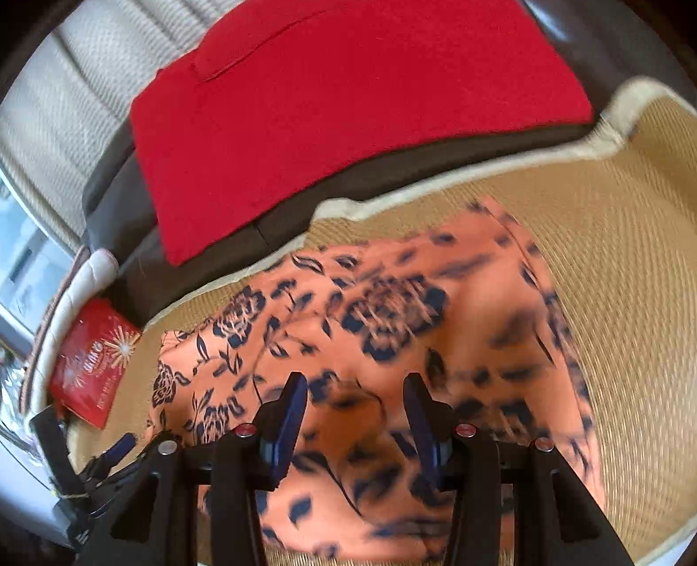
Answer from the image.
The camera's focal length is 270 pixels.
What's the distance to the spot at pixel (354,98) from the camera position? About 31.2 cm.
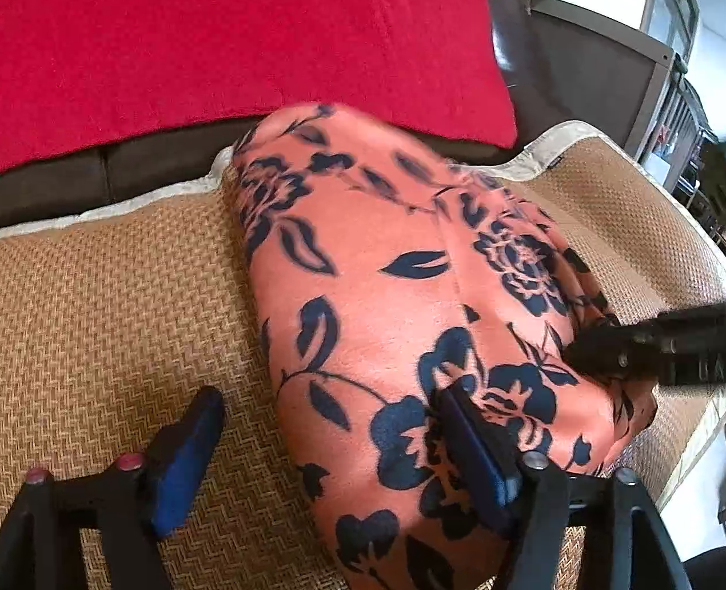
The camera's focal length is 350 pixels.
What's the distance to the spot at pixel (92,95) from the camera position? About 27.2 cm.
